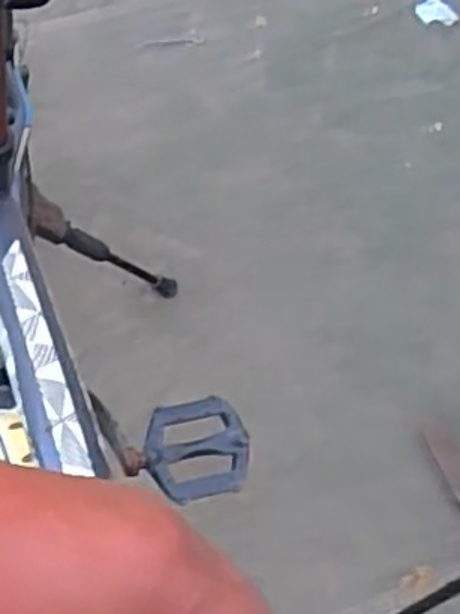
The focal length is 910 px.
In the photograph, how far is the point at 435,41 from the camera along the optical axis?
123.5 centimetres

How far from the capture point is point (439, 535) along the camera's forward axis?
104.9cm

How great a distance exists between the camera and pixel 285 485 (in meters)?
1.082

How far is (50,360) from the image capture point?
1.712ft

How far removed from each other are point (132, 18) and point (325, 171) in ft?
1.143

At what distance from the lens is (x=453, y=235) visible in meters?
1.159

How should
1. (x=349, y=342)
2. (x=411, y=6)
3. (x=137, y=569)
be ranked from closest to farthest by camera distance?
(x=137, y=569)
(x=349, y=342)
(x=411, y=6)

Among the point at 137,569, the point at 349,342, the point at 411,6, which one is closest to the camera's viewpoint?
the point at 137,569

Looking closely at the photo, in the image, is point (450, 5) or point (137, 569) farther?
point (450, 5)

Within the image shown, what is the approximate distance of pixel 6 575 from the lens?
0.248 meters

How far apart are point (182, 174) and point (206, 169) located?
1.26 inches

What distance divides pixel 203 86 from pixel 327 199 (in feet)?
0.759

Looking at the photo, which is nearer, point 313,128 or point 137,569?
point 137,569

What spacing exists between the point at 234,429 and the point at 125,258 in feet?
1.353

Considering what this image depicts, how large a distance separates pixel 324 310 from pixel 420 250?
14.6cm

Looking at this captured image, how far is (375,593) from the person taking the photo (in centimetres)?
104.2

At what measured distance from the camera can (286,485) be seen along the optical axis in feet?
3.551

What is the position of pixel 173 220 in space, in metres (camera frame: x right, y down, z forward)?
(-0.072, -0.110, 1.157)

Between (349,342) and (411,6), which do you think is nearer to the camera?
(349,342)

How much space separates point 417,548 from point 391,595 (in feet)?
0.194

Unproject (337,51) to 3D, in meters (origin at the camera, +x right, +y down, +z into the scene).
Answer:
(0.147, -0.347, 1.219)

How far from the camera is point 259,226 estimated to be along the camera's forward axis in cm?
117.0

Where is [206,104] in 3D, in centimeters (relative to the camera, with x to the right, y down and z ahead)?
(-3.2, -27.3, 120.8)
